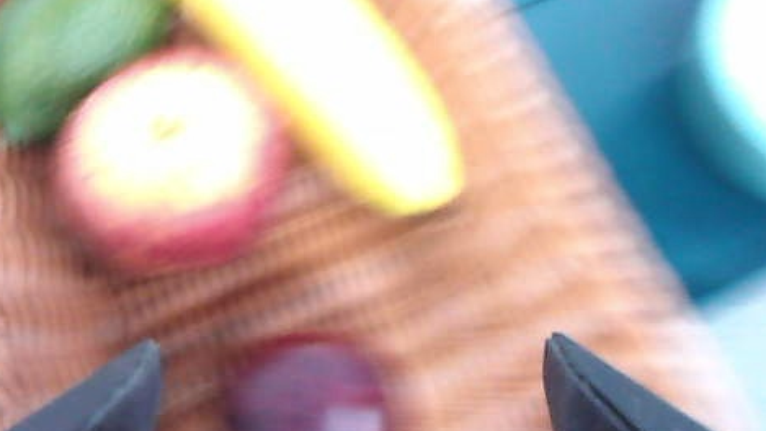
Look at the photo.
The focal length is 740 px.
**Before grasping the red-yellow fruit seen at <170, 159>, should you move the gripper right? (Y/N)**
N

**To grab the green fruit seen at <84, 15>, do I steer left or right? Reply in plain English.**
Measured against the claw, the green fruit seen at <84, 15> lies left.

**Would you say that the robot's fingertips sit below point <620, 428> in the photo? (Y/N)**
N.

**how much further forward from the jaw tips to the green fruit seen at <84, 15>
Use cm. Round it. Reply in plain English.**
Measured along the approach axis, the fingertips are short of the green fruit seen at <84, 15> by 16 cm.

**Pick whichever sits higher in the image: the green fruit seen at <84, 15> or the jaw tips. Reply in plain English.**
In the image, the green fruit seen at <84, 15> appears higher than the jaw tips.

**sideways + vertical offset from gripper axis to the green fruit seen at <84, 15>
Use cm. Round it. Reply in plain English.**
To line the gripper up with the green fruit seen at <84, 15> in its own frame, it should move 10 cm to the left and 3 cm up.

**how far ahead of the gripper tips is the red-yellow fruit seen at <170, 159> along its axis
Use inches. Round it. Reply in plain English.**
Ignoring sideways offset, the red-yellow fruit seen at <170, 159> is ahead of the fingertips along the tool axis by 4 in.

